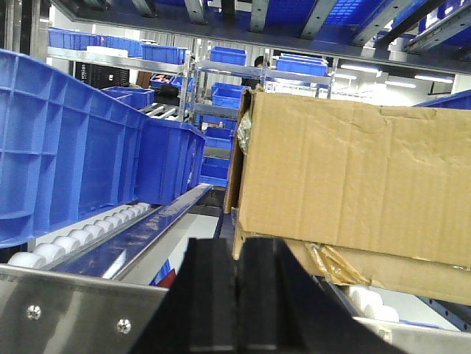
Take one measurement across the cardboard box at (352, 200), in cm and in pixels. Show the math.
Real size ≈ 18.9 cm
Endpoints: (347, 260), (361, 103)
Size in pixels = √((361 - 347)² + (260 - 103)²) = 158 px
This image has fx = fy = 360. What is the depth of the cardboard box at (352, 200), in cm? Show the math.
Depth = focal length · real size / size in pixels = 360 · 18.9 / 158 = 43.1 cm
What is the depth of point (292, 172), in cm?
44.6
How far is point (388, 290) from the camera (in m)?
0.426
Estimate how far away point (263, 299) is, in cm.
8.4
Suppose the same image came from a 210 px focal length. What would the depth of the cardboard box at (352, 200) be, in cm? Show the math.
Depth = focal length · real size / size in pixels = 210 · 18.9 / 158 = 25.1 cm
